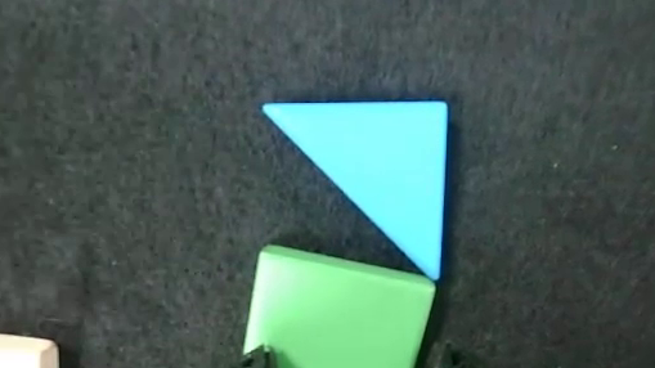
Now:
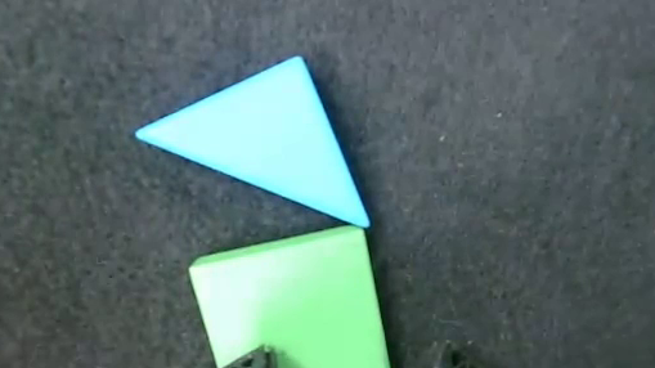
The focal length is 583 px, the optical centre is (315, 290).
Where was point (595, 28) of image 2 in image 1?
out of view
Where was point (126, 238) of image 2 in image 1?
[231, 239]
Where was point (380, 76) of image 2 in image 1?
[502, 99]
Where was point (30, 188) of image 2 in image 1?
[139, 182]
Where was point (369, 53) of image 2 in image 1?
[494, 75]
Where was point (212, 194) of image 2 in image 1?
[321, 203]
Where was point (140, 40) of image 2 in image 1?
[268, 44]
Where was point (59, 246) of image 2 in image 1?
[161, 242]
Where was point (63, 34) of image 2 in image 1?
[191, 31]
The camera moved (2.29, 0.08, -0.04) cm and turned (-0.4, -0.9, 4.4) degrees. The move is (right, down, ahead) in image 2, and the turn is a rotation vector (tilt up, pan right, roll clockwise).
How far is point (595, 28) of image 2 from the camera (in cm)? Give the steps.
Match in image 1: out of view, so can't triangulate
Depth by eye ≈ 11.3 cm
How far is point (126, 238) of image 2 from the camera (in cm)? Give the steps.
Match in image 1: (231, 239)
Lens distortion: small
Corrected for the turn = (231, 239) rotated by (0.4, 0.9, -4.4) degrees = (236, 241)
Parallax in x = 236 - 126 = 110 px
Pixels from centre = 236 - 315 = -79 px
Depth = (focal length · move right - pixels from centre · move ahead) / parallax = (583 · 2.29 - (-79) · (-0.04)) / 110 = (1335.07 - 3.16) / 110 = 1331.91 / 110 = 12.1 cm
